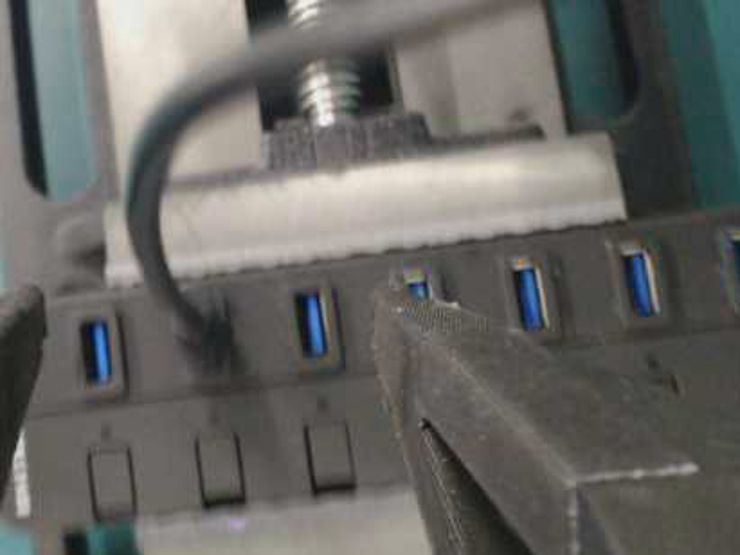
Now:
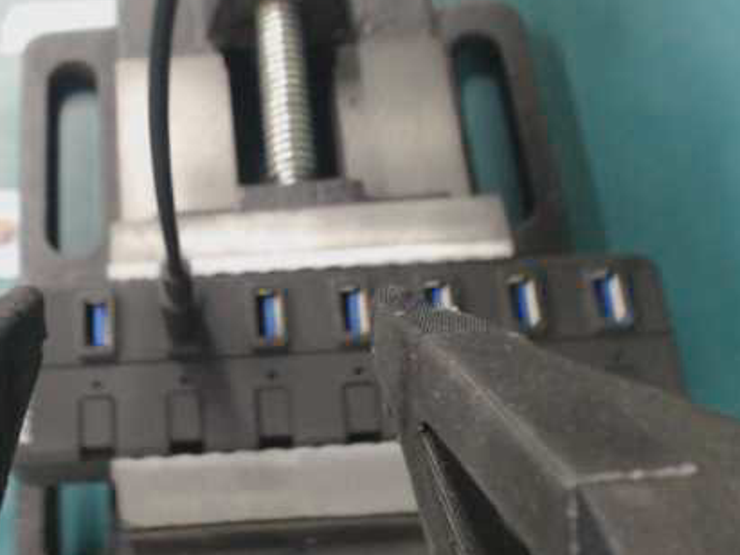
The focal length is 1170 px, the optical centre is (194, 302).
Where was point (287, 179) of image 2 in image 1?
[325, 115]
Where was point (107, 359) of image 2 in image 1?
[115, 399]
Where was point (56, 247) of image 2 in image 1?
[42, 188]
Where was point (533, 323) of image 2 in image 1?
[655, 310]
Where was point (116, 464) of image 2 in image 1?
[139, 528]
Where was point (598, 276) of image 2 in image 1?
[738, 239]
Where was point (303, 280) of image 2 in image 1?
[355, 269]
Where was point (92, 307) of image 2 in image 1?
[92, 328]
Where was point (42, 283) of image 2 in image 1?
[28, 238]
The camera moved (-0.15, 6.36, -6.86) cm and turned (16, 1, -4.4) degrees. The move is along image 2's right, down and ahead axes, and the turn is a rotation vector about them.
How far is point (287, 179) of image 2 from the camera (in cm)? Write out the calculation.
Match in image 1: (325, 115)
Lens distortion: small
Without the rotation = (325, 115) rotated by (-16, -1, 4.4) degrees = (305, 454)
Parallax in y = 454 - 179 = 275 px
Pixels from centre = 454 - 302 = 152 px
Depth = (focal length * move down - pixels from centre * move ahead) / parallax = (1170 * 6.36 - 152 * (-6.86)) / 275 = (7441.2 - (-1042.72)) / 275 = 8483.92 / 275 = 30.9 cm
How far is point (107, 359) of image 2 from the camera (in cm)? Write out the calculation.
Match in image 1: (115, 399)
Lens distortion: small
Without the rotation = (115, 399) rotated by (-16, -1, 4.4) degrees = (68, 737)
Parallax in y = 737 - 359 = 378 px
Pixels from centre = 737 - 302 = 435 px
Depth = (focal length * move down - pixels from centre * move ahead) / parallax = (1170 * 6.36 - 435 * (-6.86)) / 378 = (7441.2 - (-2984.1)) / 378 = 10425.3 / 378 = 27.6 cm
